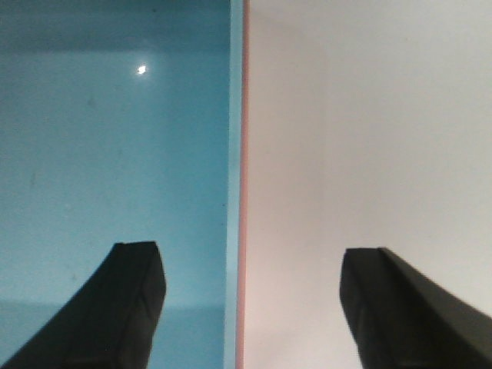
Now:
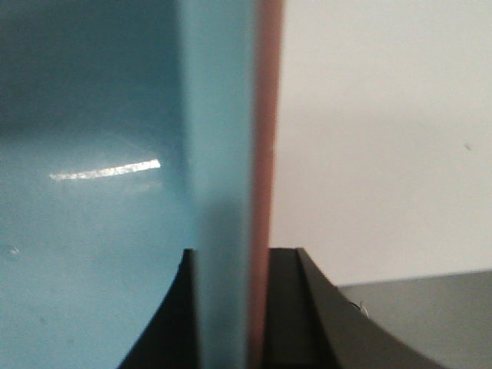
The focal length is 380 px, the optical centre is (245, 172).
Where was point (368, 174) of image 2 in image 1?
[291, 251]
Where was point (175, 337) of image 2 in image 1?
on the gripper
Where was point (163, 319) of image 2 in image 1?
on the gripper
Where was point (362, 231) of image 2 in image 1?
[296, 309]
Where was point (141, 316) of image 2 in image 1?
out of view
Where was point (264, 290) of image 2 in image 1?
on the gripper
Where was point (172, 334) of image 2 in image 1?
on the gripper
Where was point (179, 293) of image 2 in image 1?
on the gripper
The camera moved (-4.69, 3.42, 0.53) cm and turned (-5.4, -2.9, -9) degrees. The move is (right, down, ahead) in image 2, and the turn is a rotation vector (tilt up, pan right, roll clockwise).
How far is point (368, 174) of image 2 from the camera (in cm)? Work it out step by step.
Match in image 1: (291, 251)
Lens distortion: small
Without the rotation = (291, 251) rotated by (5.4, 2.9, 9) degrees = (300, 222)
Parallax in x = 300 - 368 = -68 px
Pixels from centre = 300 - 245 = 55 px
Depth = (focal length * move right - pixels from centre * move ahead) / parallax = (380 * (-4.69) - 55 * 0.53) / (-68) = (-1782.2 - 29.15) / (-68) = -1811.35 / (-68) = 26.6 cm
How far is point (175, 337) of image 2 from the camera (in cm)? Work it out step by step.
Match in image 1: it moves with the camera, so can't triangulate
Depth by eye: about 7.6 cm
